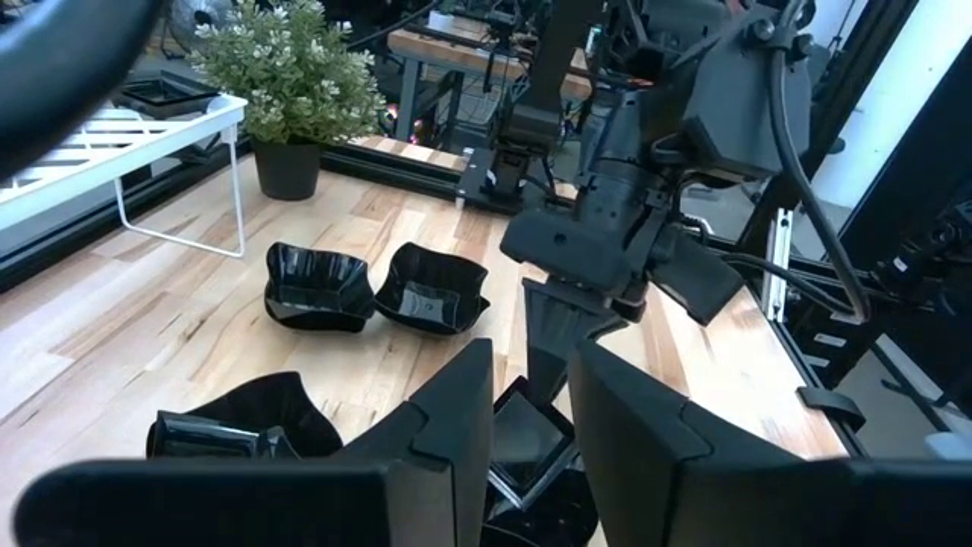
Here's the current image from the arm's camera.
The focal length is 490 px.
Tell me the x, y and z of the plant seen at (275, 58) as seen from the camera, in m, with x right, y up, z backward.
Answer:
[-0.203, 0.209, -0.465]
